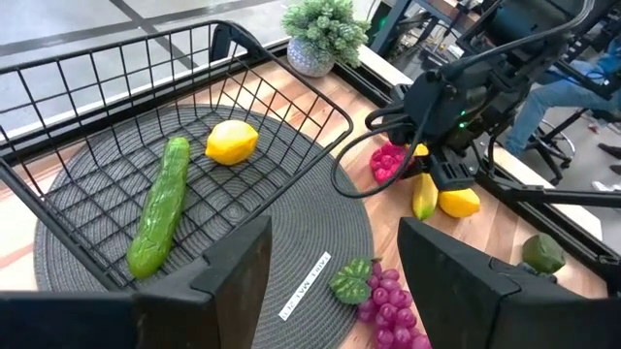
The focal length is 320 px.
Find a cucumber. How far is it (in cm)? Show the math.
Location: (149, 248)
Endpoints: (145, 203), (179, 214)
Span in pixels = √((179 - 145)² + (214 - 203)²) = 36 px
Real span ≈ 3.4 cm
Depth = focal length × real span / span in pixels = 320 × 3.4 / 36 = 30.2 cm
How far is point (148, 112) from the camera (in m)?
0.413
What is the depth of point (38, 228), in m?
0.294
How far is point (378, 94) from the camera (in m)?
0.626
